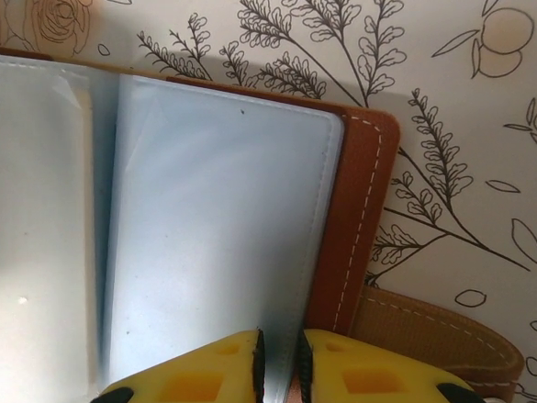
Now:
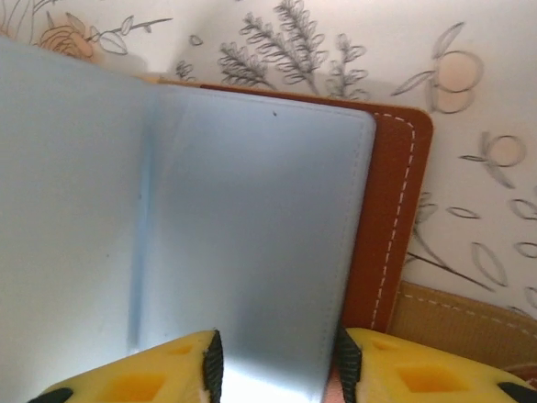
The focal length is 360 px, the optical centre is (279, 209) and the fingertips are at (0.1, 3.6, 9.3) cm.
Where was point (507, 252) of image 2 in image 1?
out of view
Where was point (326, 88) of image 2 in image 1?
[358, 47]
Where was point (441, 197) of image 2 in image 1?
[478, 169]
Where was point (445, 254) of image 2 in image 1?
[480, 231]
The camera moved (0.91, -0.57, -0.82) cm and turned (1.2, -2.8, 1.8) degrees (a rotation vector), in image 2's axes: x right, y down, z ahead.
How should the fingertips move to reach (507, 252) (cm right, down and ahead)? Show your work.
Same point in image 1: out of view, so can't triangulate
Depth by eye ≈ 8.0 cm
Right of the camera = (x - centre x) · depth / focal length = (507 - 279) · 8.0 / 360 = 5.1 cm
Down from the camera = (y - centre y) · depth / focal length = (252 - 209) · 8.0 / 360 = 1.0 cm
From the fingertips = (right, down, depth) - fingertips = (5.1, 1.0, 8.0) - (0.1, 3.6, 9.3) = (5.0, -2.6, -1.3) cm
If I closed now, would that point be between the fingertips? no
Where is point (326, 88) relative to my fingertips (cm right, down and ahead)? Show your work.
Same point in image 1: (358, 47)
Lens distortion: small
Corrected for the turn = (358, 47) rotated by (-1.2, 2.8, -1.8) degrees = (371, 51)
Parallax in x = 371 - 326 = 45 px
Pixels from centre = 371 - 279 = 92 px
Depth = (focal length · move right - pixels from centre · move ahead) / parallax = (360 · 0.91 - 92 · (-0.82)) / 45 = (327.6 - (-75.44)) / 45 = 403.04 / 45 = 9.0 cm
Right of the camera = (x - centre x) · depth / focal length = (326 - 279) · 9.0 / 360 = 1.2 cm
Down from the camera = (y - centre y) · depth / focal length = (88 - 209) · 9.0 / 360 = -3.0 cm
From the fingertips = (right, down, depth) - fingertips = (1.2, -3.0, 9.0) - (0.1, 3.6, 9.3) = (1.1, -6.6, -0.3) cm
If I closed now, would that point be between the fingertips? no
